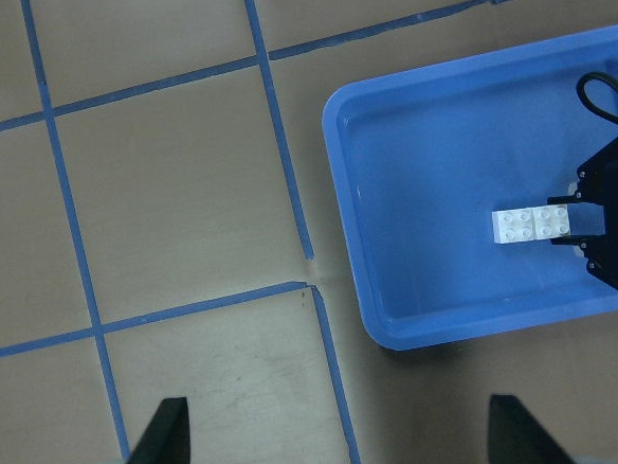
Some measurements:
Question: What's the camera's distance to the surface at (335,37)?
Answer: 20.1 inches

Question: What is the depth value of the tray located at (343,181)?
Answer: 19.0 inches

Question: Compute the depth of the surface at (44,132) in camera coordinates.
Answer: 20.9 inches

